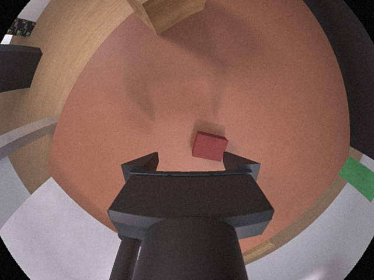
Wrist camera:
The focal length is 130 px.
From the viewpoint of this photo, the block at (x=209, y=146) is 18 cm away.
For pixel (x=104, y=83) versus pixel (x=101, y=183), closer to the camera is pixel (x=104, y=83).
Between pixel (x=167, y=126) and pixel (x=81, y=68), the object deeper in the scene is pixel (x=81, y=68).
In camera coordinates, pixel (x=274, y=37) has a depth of 14 cm.
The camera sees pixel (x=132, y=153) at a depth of 21 cm.
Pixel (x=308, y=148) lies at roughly 21 cm from the camera.
